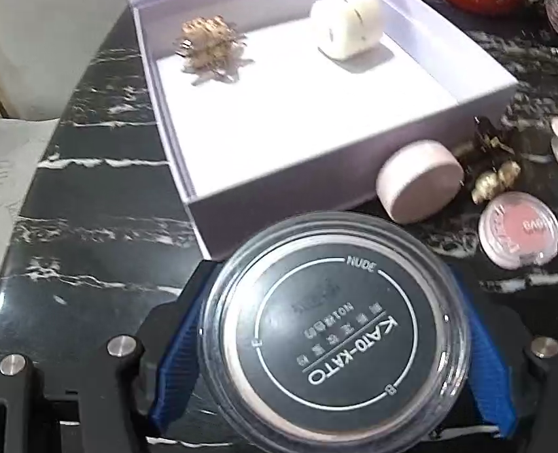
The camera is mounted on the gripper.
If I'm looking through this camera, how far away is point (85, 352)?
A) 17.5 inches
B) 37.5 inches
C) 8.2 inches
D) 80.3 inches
C)
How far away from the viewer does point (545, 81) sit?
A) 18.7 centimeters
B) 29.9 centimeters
B)
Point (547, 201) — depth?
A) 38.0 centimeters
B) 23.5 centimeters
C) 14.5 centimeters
B)
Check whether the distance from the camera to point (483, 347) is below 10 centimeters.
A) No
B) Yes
B)
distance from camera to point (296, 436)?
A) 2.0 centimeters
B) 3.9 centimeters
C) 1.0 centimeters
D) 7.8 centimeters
D)
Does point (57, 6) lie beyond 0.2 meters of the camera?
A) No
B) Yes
B)
